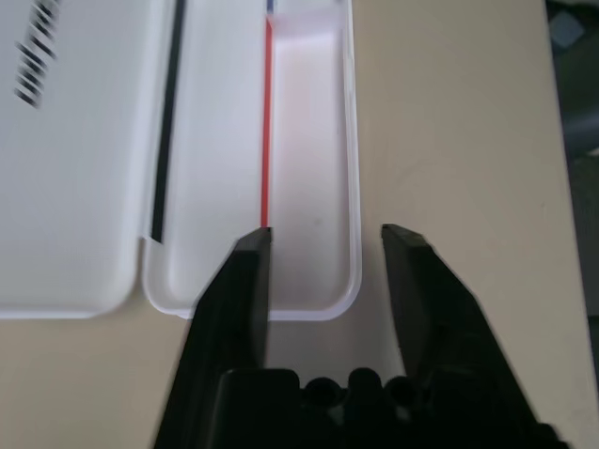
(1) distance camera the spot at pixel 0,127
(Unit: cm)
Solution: About 12.1 centimeters.
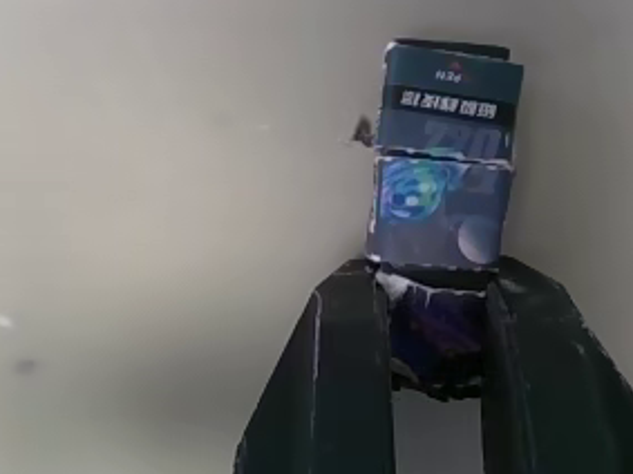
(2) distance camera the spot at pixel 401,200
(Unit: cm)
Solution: About 11.3 centimeters.
